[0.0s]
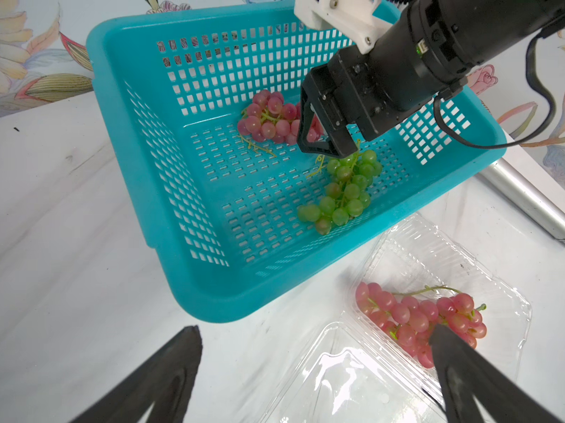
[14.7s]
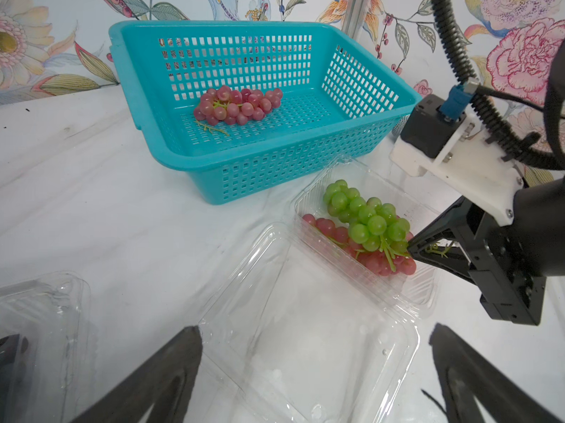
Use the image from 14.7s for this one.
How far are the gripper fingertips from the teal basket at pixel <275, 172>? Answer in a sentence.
The gap between the jaw tips and the teal basket at pixel <275, 172> is about 22.0 centimetres.

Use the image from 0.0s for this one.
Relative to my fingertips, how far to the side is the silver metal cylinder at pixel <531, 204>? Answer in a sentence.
The off-center distance of the silver metal cylinder at pixel <531, 204> from the gripper centerline is 31.7 centimetres right.

